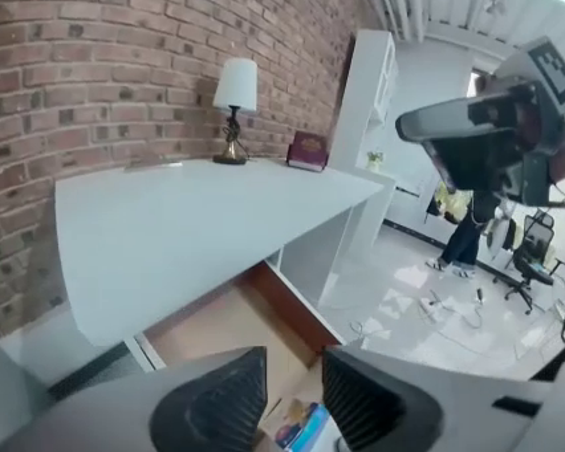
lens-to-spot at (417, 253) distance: 195 cm.
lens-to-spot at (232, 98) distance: 61 cm.
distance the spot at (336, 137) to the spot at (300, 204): 137 cm.
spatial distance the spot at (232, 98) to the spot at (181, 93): 19 cm.
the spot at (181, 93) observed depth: 59 cm.
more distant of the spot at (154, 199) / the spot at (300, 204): The spot at (300, 204).
